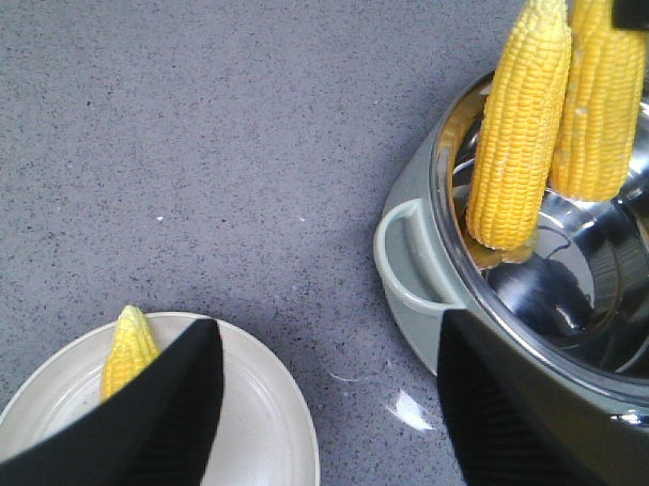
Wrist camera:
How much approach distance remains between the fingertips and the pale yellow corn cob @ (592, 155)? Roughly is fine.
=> Around 9 inches to go.
